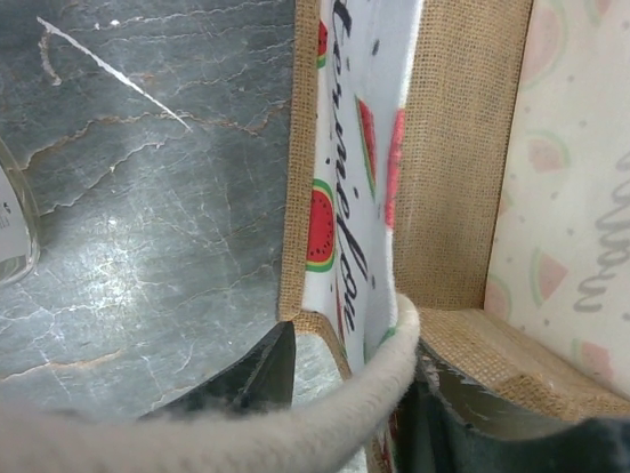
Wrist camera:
TCP lateral offset to the pale labelled bottle at pixel (x=7, y=246) (meters) = left by 0.115
forward distance from the gripper tips along the tool axis to the pale labelled bottle at pixel (x=7, y=246) (meters) = 0.025
